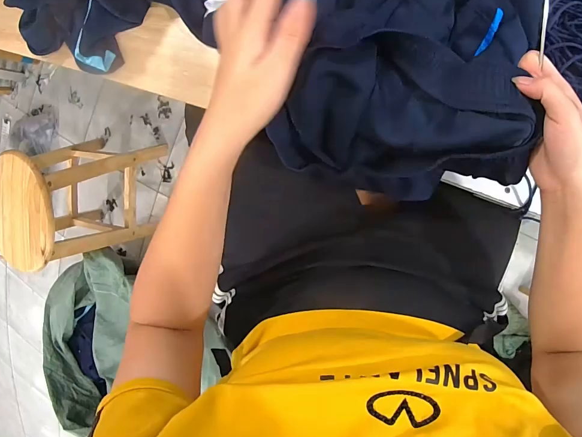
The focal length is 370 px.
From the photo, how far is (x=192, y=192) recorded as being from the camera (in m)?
0.272

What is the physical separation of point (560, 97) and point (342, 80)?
19.5cm

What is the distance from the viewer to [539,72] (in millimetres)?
230

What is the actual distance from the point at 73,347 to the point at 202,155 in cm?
125.4

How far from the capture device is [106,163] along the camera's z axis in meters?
0.901

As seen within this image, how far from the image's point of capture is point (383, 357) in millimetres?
239

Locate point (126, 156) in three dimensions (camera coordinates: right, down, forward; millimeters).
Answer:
(-502, -172, 1032)

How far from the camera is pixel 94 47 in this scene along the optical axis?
1.410 ft

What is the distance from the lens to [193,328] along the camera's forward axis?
33.5 cm

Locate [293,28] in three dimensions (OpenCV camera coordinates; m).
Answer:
(-0.001, -0.127, 0.227)

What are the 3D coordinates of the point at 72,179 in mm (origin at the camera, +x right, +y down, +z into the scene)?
(-541, -78, 791)

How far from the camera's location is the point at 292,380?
0.746ft

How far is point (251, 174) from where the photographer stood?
54.7cm

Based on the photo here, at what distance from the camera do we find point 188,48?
44.0 centimetres

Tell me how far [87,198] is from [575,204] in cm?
147.7

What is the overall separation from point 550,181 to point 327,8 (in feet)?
0.869

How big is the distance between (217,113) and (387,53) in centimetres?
18.6
